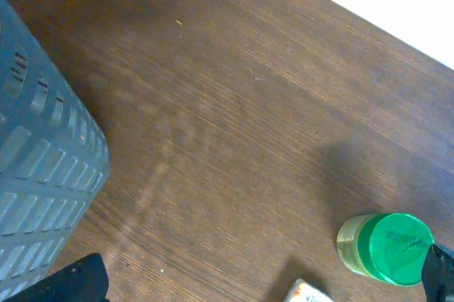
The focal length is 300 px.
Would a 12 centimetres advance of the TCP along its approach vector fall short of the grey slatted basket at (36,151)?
nope
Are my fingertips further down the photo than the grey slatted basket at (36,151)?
Yep.
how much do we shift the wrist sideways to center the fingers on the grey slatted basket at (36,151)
Relative to the jaws, the side-to-side position of the grey slatted basket at (36,151) is 134 millimetres left.
